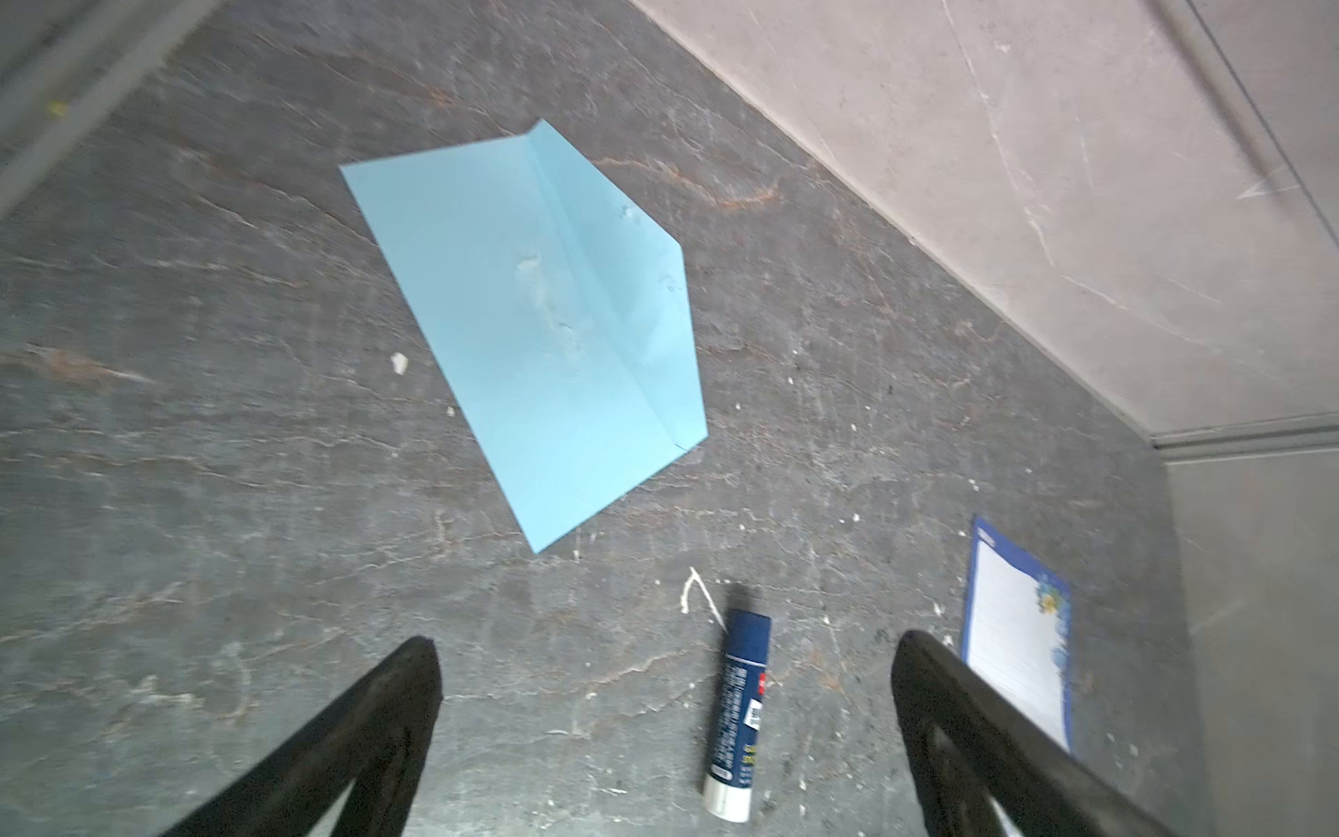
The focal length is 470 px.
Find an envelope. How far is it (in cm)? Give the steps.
Position in the image: (537, 268)
Endpoints: (477, 143), (646, 479)
Size in the image = √((646 - 477)² + (479 - 143)²) = 376 px
True size ≈ 22.0 cm
Distance = focal length × true size / size in the image = 470 × 22.0 / 376 = 27.5 cm
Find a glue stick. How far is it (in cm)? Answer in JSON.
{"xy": [727, 789], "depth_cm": 25.4}
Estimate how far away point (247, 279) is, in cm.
22.1
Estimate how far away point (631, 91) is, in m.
0.358
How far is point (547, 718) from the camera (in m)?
0.240
